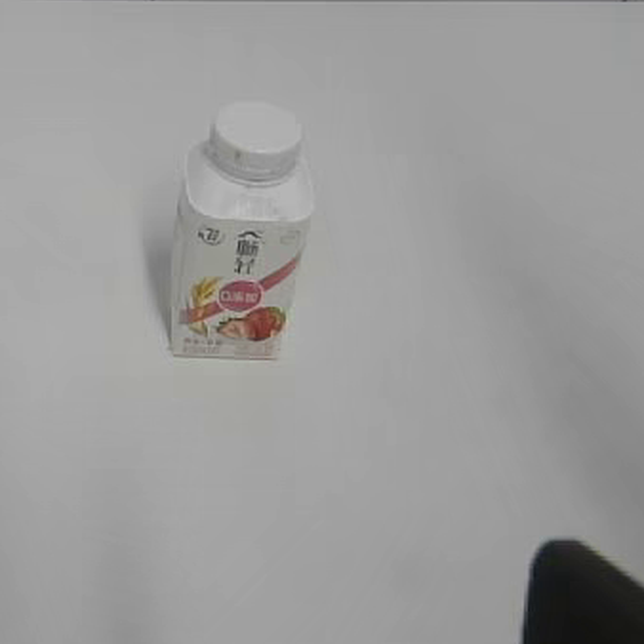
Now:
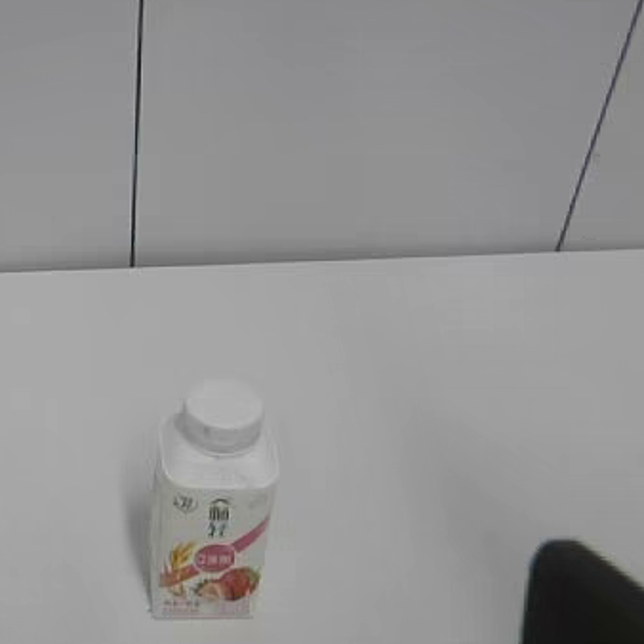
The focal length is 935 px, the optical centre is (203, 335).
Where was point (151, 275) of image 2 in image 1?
[176, 6]
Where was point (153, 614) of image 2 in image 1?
[172, 351]
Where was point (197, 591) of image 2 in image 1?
[219, 329]
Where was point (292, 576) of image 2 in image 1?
[317, 322]
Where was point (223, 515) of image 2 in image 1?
[252, 250]
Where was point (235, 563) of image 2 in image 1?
[261, 301]
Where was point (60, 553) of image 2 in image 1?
[76, 290]
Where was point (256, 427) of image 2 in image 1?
[293, 154]
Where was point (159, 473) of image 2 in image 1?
[183, 202]
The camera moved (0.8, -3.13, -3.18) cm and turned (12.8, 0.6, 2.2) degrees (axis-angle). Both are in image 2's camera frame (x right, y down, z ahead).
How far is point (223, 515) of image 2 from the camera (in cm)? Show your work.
In image 1: (252, 250)
Lens distortion: small
Without the rotation = (252, 250) rotated by (-12.8, -0.6, -2.2) degrees = (243, 458)
Disparity in y = 458 - 515 = -57 px
Pixels from centre = 458 - 335 = 123 px
Depth = (focal length * move down - pixels from centre * move ahead) / disparity = (935 * (-3.13) - 123 * (-3.18)) / (-57) = (-2926.55 - (-391.14)) / (-57) = -2535.41 / (-57) = 44.5 cm
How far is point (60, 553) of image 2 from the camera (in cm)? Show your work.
In image 1: (76, 290)
Lens distortion: small
Without the rotation = (76, 290) rotated by (-12.8, -0.6, -2.2) degrees = (66, 506)
Disparity in y = 506 - 553 = -47 px
Pixels from centre = 506 - 335 = 171 px
Depth = (focal length * move down - pixels from centre * move ahead) / disparity = (935 * (-3.13) - 171 * (-3.18)) / (-47) = (-2926.55 - (-543.78)) / (-47) = -2382.77 / (-47) = 50.7 cm
